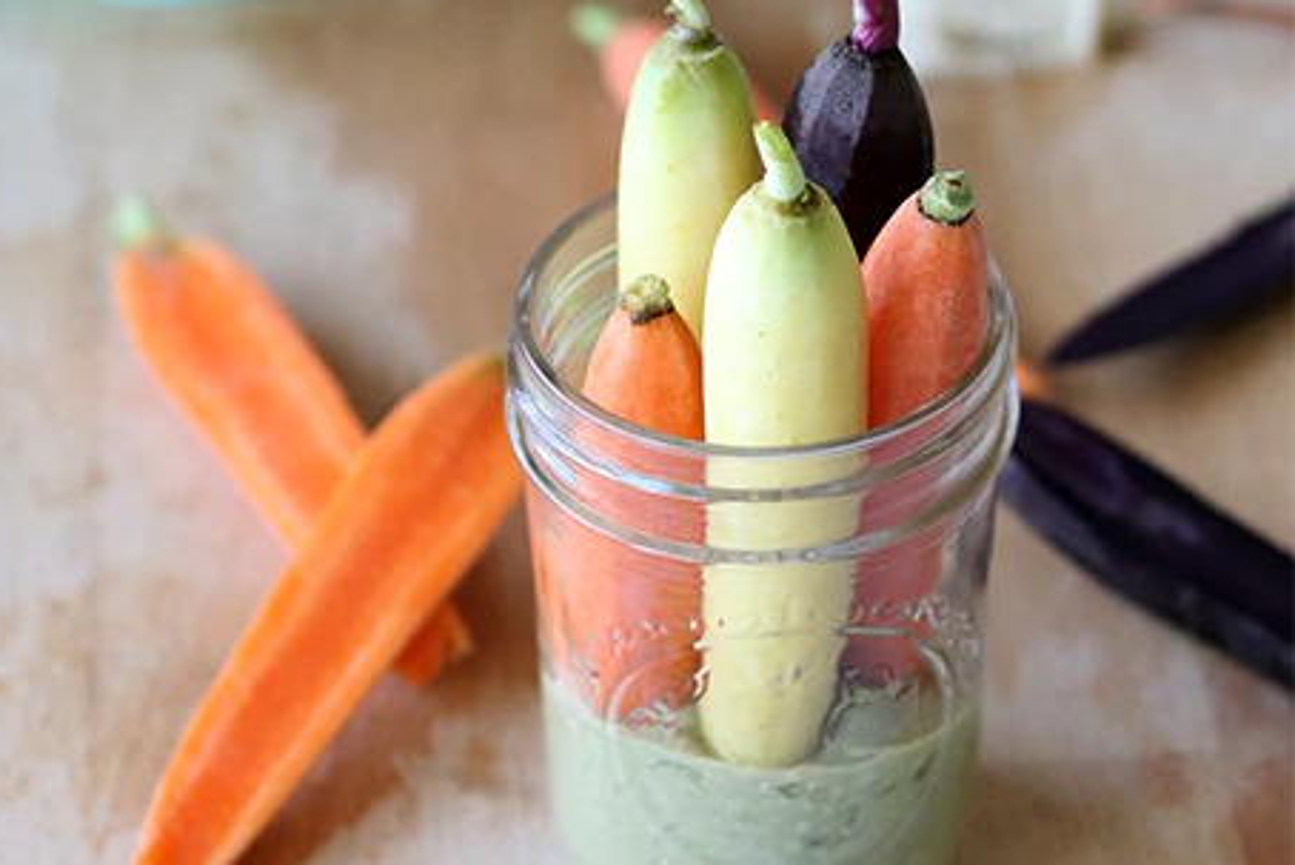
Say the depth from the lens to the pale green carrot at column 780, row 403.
About 38.3 centimeters
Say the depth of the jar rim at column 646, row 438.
About 39.2 centimeters
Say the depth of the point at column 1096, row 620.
About 50.7 centimeters
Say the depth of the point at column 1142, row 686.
About 49.4 centimeters
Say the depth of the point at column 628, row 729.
About 43.3 centimeters
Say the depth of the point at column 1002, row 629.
About 50.9 centimeters
